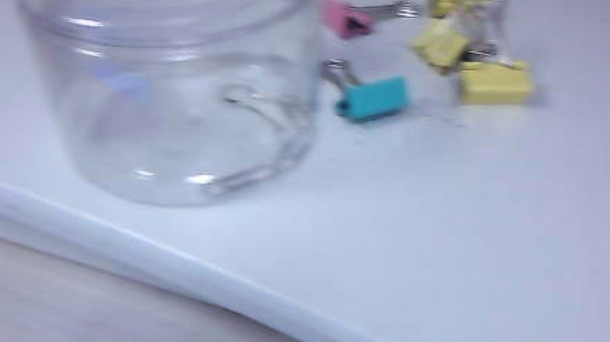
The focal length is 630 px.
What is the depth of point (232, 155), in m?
0.222
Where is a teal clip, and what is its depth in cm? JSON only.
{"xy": [374, 99], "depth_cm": 24.2}
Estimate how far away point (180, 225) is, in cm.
20.7
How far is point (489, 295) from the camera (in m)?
0.186
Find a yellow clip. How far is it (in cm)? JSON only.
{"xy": [487, 82], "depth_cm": 25.3}
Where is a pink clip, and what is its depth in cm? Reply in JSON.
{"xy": [349, 22], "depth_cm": 30.0}
